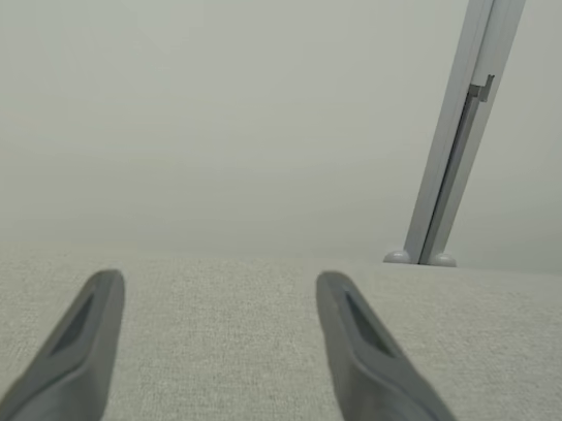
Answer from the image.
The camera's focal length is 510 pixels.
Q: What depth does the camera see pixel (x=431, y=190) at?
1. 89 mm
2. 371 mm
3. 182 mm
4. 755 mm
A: 4
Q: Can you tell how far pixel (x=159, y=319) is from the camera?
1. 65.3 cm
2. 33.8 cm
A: 2
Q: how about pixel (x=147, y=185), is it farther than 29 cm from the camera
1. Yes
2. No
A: 1
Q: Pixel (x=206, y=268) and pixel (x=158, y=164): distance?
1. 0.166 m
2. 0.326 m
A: 2
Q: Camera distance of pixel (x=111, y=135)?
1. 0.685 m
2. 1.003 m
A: 1
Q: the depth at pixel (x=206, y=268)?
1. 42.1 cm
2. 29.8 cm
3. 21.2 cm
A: 1
